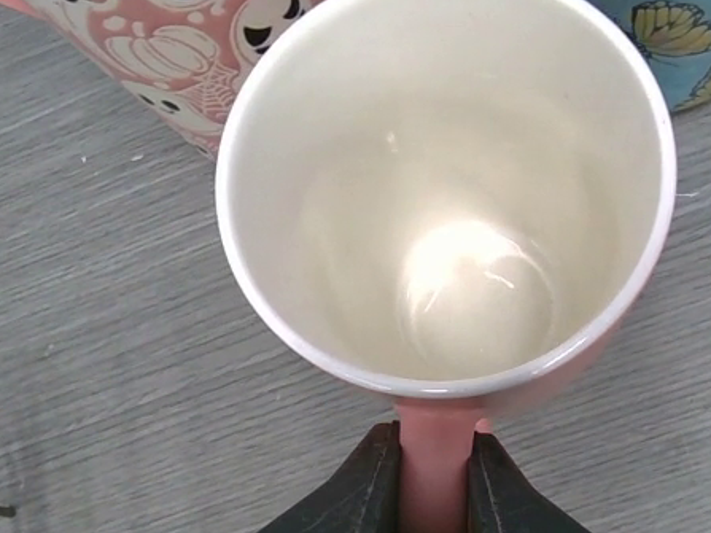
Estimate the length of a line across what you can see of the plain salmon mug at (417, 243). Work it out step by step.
Physical span ≈ 7.9 cm
Opposite edges: (226, 128), (598, 352)
Span in pixels = √((598 - 226)² + (352 - 128)²) = 434 px
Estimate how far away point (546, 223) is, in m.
0.163
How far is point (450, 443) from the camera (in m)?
0.126
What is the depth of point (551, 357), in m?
0.111
